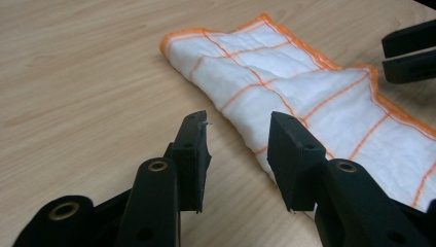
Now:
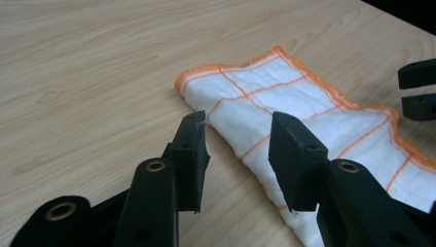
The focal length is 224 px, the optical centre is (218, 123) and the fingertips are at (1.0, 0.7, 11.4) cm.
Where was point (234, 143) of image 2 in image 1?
[214, 97]
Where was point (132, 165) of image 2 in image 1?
[117, 119]
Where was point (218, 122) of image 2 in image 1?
[199, 77]
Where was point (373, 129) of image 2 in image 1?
[352, 84]
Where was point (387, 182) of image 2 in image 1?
[363, 134]
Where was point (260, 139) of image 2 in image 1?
[238, 90]
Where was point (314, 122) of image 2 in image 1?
[295, 80]
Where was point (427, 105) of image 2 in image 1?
[406, 67]
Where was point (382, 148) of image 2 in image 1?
[361, 104]
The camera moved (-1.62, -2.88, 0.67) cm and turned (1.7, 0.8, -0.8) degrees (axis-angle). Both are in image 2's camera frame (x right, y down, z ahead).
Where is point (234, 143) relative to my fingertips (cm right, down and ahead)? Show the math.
Same point in image 1: (214, 97)
Lens distortion: small
With the camera's turn undone = (214, 97) rotated by (-1.7, -0.8, 0.8) degrees = (211, 104)
Disparity in y = 104 - 143 = -39 px
Pixels from centre = 104 - 123 = -19 px
Depth = (focal length × move down - pixels from centre × move ahead) / disparity = (224 × (-2.88) - (-19) × 0.67) / (-39) = (-645.12 - (-12.73)) / (-39) = -632.39 / (-39) = 16.2 cm
Right of the camera = (x - centre x) × depth / focal length = (234 - 218) × 16.2 / 224 = 1.2 cm
Down from the camera = (y - centre y) × depth / focal length = (143 - 123) × 16.2 / 224 = 1.4 cm
From the fingertips = (right, down, depth) - fingertips = (1.2, 1.4, 16.2) - (1.0, 0.7, 11.4) = (0.2, 0.7, 4.8) cm
Would closing now pinch that exact spot? no
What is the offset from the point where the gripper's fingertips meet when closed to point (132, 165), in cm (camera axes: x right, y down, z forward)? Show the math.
Same point in image 1: (117, 119)
Lens distortion: small
With the camera's turn undone = (117, 119) rotated by (-1.7, -0.8, 0.8) degrees = (113, 124)
Disparity in y = 124 - 165 = -41 px
Pixels from centre = 124 - 123 = 1 px
Depth = (focal length × move down - pixels from centre × move ahead) / disparity = (224 × (-2.88) - 1 × 0.67) / (-41) = (-645.12 - 0.67) / (-41) = -645.79 / (-41) = 15.8 cm
Right of the camera = (x - centre x) × depth / focal length = (132 - 218) × 15.8 / 224 = -6.1 cm
Down from the camera = (y - centre y) × depth / focal length = (165 - 123) × 15.8 / 224 = 3.0 cm
From the fingertips = (right, down, depth) - fingertips = (-6.1, 3.0, 15.8) - (1.0, 0.7, 11.4) = (-7.1, 2.3, 4.4) cm
Would closing now pinch that exact spot? no
